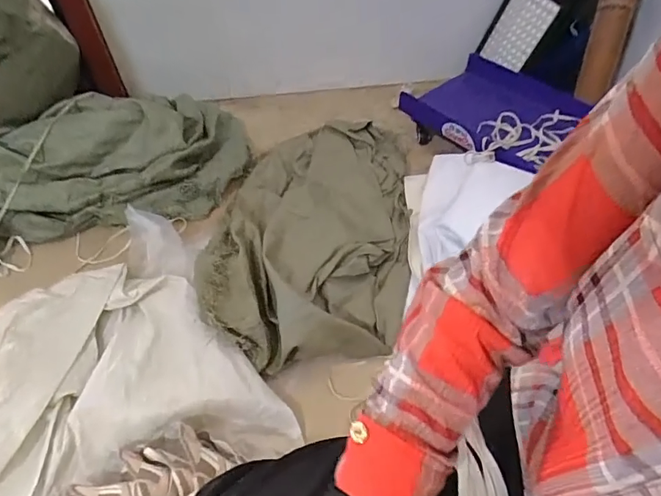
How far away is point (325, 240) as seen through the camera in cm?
102.3

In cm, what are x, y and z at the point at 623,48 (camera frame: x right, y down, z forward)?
(74.4, -50.7, 120.8)

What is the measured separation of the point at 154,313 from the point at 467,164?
0.760 m

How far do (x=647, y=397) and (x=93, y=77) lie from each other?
1473 millimetres

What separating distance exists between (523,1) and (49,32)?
1.236 m

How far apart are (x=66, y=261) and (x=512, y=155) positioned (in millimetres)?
1068

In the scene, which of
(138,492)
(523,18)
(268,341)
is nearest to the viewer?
(138,492)

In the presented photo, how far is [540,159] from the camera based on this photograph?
1.115 meters

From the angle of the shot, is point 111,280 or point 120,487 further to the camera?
point 111,280

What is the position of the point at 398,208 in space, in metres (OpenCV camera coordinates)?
(0.160, -0.093, 1.098)

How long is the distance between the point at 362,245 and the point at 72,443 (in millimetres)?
613

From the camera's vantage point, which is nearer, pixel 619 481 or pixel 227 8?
pixel 619 481

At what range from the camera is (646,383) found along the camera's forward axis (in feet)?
0.657

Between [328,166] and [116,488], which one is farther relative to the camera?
[328,166]

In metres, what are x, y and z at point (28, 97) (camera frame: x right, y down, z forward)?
(-0.742, -0.370, 1.105)

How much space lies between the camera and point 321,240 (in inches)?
40.19

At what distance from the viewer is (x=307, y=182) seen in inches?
43.57

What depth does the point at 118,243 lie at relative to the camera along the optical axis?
3.492 feet

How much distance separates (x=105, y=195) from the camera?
1034 millimetres

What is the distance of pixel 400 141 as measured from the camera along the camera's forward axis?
1321 millimetres

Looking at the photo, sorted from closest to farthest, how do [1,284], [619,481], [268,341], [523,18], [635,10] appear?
[619,481], [268,341], [1,284], [635,10], [523,18]

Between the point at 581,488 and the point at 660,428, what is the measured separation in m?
0.060

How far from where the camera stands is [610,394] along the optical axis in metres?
0.216
